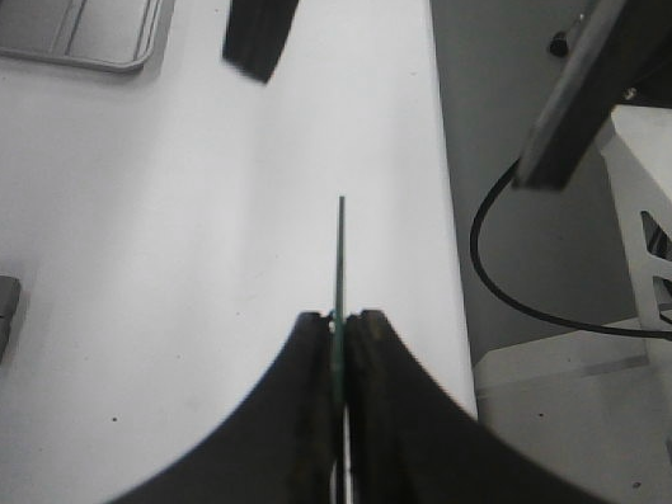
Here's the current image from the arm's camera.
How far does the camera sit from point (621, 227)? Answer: approx. 46.7 cm
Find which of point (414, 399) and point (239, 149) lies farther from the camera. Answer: point (239, 149)
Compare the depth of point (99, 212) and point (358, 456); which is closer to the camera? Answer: point (358, 456)
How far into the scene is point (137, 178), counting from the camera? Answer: approx. 31.8 cm
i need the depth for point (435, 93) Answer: approx. 39.6 cm
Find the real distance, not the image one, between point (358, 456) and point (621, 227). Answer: approx. 42.7 cm
